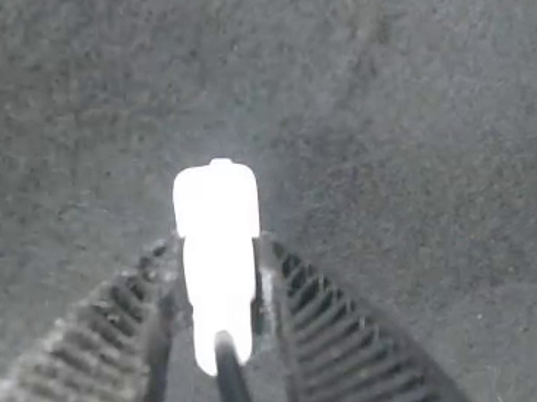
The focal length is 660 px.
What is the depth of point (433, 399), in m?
0.09
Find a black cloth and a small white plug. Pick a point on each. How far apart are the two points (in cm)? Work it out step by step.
Black cloth: at (507, 46), depth ≈ 15.3 cm
Small white plug: at (214, 214), depth ≈ 12.5 cm
Gap in the image plane ≈ 7.5 cm
Depth gap = 15.3 - 12.5 = 2.8 cm
Straight-line distance = sqrt(gap in the image plane^2 + depth gap^2) = sqrt(7.5^2 + 2.8^2) = 8.0 cm
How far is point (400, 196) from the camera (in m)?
0.16
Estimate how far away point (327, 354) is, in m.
0.09
